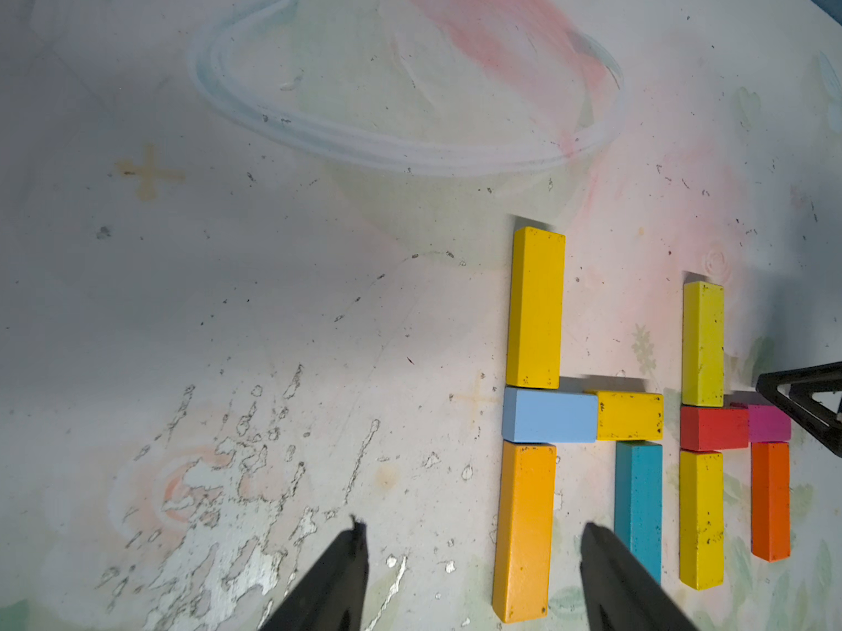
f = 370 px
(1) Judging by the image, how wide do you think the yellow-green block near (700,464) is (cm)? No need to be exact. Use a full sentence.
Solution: The width across the yellow-green block near (700,464) works out to 3 cm.
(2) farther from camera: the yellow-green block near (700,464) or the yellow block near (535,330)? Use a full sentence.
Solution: Seen from the camera, of the yellow-green block near (700,464) and the yellow block near (535,330) the further one is the yellow-green block.
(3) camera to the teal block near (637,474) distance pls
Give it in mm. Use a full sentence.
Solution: The teal block near (637,474) lies at roughly 247 mm from the camera.
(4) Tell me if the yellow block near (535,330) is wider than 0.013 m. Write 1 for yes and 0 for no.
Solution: 1
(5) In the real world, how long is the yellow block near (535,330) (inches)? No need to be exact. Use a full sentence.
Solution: Tip to tip, the yellow block near (535,330) measures about 3 in.
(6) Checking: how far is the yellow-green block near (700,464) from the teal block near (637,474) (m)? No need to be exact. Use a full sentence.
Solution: A straight line from the yellow-green block near (700,464) to the teal block near (637,474) would be 0.06 m long.
